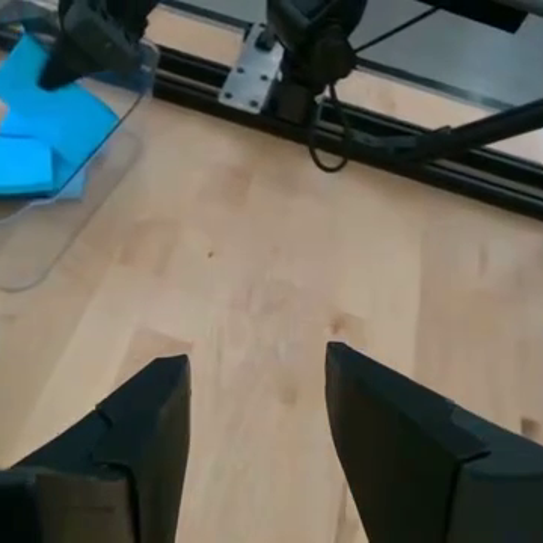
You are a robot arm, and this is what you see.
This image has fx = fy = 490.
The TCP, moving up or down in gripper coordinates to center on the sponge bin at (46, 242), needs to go 2.6 inches down.
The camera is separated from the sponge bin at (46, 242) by 17.5 inches.
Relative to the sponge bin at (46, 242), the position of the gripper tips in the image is lower.
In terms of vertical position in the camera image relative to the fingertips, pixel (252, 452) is further down.
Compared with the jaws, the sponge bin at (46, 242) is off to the left.
